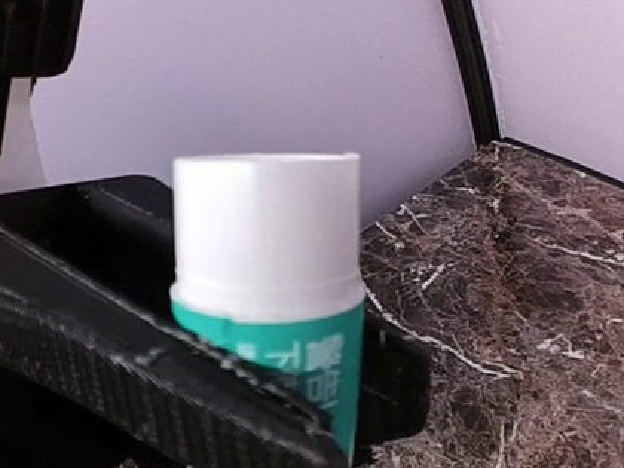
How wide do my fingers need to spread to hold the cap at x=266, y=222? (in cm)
About 2.0 cm.
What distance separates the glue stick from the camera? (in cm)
About 5.3 cm.
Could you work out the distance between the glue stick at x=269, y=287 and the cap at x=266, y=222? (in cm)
About 0.7 cm.
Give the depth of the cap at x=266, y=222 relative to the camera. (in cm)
About 5.1 cm.
